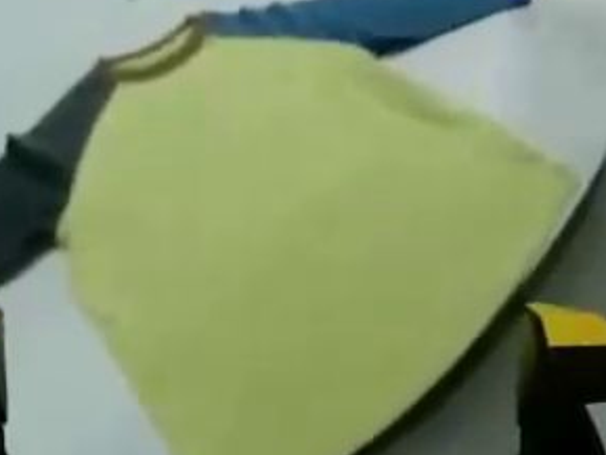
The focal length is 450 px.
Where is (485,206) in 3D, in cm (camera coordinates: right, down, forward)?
(14.6, -1.1, 33.6)

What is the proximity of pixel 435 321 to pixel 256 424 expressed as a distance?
5.19 inches

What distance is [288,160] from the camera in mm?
362

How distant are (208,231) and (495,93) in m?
0.31

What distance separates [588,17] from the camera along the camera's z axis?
19.24 inches

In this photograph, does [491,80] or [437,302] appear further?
[491,80]

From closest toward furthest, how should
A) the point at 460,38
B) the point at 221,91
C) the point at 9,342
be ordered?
the point at 9,342 → the point at 221,91 → the point at 460,38

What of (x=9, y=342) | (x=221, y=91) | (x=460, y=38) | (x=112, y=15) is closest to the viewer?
(x=9, y=342)

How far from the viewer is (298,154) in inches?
14.42

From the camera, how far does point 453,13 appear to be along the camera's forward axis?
478 mm

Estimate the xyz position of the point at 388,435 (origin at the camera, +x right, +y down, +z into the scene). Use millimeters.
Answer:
(55, 133, 256)

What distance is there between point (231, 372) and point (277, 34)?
354 mm

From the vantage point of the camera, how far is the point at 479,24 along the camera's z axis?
47.2 centimetres

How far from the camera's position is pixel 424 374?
27.1cm

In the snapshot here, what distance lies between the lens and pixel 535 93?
0.41 meters

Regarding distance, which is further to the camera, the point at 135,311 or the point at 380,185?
the point at 380,185

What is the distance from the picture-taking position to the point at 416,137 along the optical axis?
0.37 meters

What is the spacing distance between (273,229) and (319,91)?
155 mm

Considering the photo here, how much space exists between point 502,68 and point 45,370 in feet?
1.66

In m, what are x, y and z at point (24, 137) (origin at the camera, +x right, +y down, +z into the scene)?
(-0.273, -0.077, 0.368)

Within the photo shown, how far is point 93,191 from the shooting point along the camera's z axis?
0.34 m

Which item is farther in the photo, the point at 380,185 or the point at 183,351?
the point at 380,185

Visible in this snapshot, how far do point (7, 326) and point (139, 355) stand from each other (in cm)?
11.2
